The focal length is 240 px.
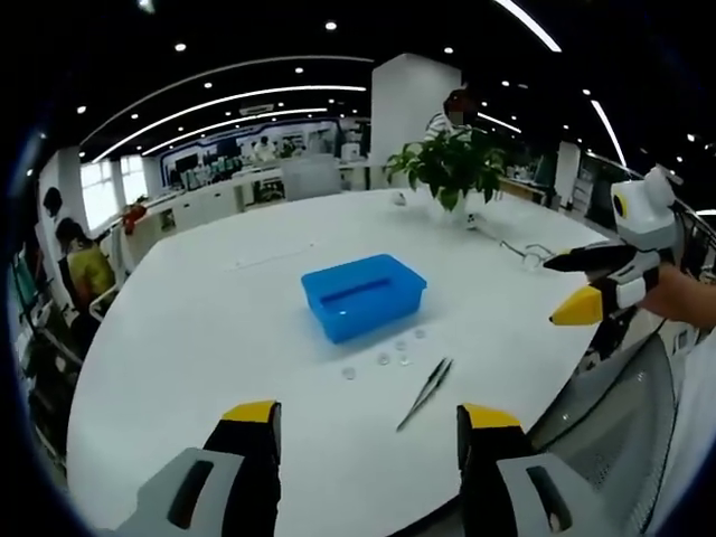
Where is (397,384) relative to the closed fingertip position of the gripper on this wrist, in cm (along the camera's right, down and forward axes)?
(2.9, 5.7, 15.3)

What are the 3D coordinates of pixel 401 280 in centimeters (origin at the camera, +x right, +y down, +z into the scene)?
(5.4, -1.6, 41.5)

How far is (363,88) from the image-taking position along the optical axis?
3.270 m

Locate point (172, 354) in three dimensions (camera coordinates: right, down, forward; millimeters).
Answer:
(-331, 108, 281)

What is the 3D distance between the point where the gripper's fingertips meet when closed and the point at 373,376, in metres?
0.171

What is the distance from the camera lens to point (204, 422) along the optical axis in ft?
0.662

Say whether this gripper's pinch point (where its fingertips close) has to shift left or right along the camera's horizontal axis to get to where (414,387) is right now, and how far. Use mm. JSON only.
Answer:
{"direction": "right", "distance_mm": 49}

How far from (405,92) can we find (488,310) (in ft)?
10.827

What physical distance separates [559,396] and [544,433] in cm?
6.9

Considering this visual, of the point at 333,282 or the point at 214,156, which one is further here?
the point at 214,156

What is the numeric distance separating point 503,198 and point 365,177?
2582 millimetres

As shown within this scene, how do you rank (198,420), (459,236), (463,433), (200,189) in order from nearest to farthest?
(463,433) → (198,420) → (459,236) → (200,189)

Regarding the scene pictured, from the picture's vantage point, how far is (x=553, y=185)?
124.9cm

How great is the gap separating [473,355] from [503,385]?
64 millimetres

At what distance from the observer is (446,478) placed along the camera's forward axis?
0.168 metres

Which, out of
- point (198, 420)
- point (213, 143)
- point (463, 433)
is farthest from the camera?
point (213, 143)

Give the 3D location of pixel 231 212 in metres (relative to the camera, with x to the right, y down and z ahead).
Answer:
(-1.498, -0.830, 2.119)

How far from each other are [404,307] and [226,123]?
5384 mm

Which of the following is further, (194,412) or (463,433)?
(194,412)

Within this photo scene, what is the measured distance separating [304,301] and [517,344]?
1.185 ft

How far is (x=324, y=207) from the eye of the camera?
895mm

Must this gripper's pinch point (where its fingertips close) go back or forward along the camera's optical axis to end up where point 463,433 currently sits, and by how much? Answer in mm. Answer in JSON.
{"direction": "back", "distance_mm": 35}

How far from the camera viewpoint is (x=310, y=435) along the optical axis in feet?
0.694

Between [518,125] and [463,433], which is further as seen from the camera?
[518,125]

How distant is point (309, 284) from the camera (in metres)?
0.368

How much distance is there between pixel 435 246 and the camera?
58.4 cm

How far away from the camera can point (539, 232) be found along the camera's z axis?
753 mm
